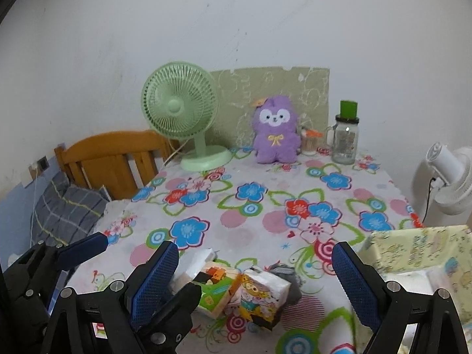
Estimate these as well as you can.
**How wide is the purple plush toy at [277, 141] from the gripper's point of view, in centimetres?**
12.2

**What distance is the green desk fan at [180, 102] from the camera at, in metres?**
0.433

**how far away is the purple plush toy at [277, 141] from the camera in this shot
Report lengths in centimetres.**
55.7

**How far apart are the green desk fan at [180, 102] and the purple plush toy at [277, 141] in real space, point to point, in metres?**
0.281

